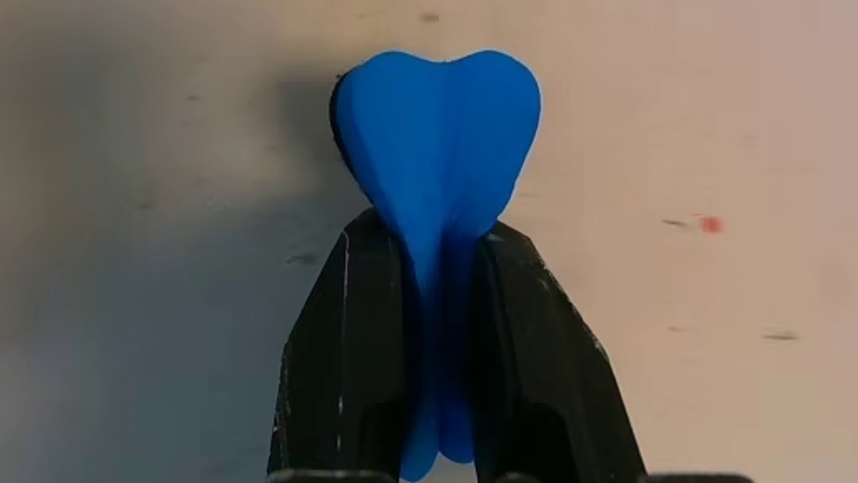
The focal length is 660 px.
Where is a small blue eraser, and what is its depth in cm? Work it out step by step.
Location: (444, 146)
Opposite edges: (436, 63), (443, 454)
Apparent size = sqrt((443 - 436)^2 + (454 - 63)^2) = 391 px
True size: about 6.6 cm
Distance from the camera = focal length * true size / apparent size = 660 * 6.6 / 391 = 11.1 cm
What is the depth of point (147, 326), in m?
0.15
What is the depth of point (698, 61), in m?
0.14
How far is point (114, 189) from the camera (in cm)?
15.2
